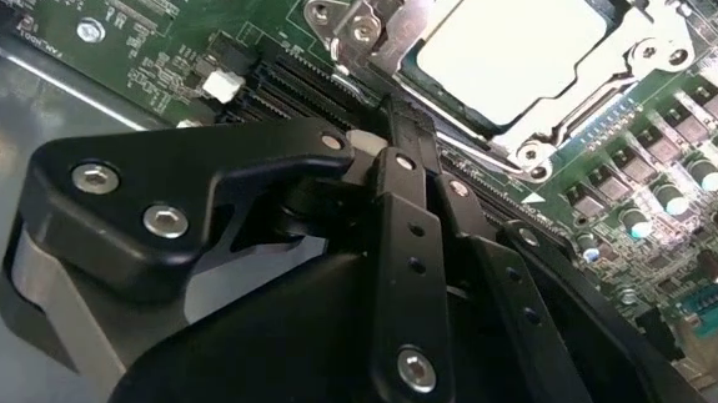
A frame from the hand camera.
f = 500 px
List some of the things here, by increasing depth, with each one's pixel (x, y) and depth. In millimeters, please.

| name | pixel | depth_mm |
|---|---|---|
| silver screw | [417, 372] | 65 |
| silver screw | [164, 221] | 73 |
| silver screw | [91, 179] | 73 |
| silver screw | [332, 142] | 117 |
| silver screw | [362, 34] | 144 |
| silver screw | [90, 30] | 148 |
| silver screw | [530, 152] | 168 |
| silver screw | [628, 296] | 213 |

